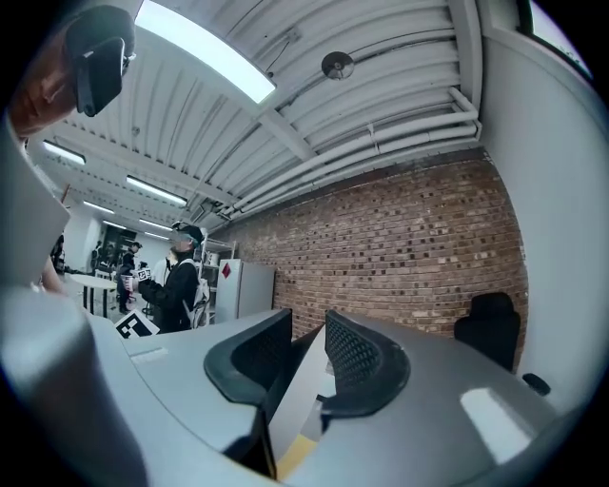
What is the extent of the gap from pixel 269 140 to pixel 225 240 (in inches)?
105.39

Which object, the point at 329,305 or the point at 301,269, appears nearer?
the point at 329,305

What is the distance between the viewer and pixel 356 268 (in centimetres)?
133.6

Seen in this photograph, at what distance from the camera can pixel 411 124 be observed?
0.83 metres

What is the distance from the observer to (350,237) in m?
1.45

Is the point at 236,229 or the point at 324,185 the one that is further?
the point at 236,229

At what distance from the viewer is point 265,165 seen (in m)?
1.99

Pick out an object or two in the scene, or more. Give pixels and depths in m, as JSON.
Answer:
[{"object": "brick wall", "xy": [419, 248], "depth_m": 1.036}]

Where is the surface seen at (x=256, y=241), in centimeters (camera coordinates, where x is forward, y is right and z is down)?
(246.9, -88.0, 0.8)

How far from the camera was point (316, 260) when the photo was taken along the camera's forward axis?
1.63 meters

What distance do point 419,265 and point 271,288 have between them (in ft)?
5.55

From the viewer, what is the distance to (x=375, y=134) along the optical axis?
1.02 metres

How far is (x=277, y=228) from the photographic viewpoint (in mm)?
2197

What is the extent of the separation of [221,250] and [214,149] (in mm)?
2026

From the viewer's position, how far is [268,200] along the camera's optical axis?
7.260 ft

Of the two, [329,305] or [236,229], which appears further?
[236,229]

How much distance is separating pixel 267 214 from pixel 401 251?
2.09 metres

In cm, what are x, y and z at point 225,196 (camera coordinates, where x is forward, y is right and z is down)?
(266.9, -164.8, -91.4)
